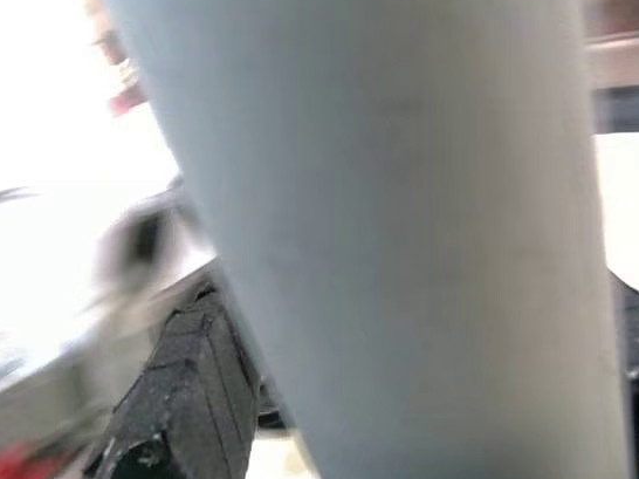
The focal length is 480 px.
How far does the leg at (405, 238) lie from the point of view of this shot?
4.4 cm
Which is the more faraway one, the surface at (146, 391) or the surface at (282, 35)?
the surface at (146, 391)
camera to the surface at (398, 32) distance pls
3.7 cm
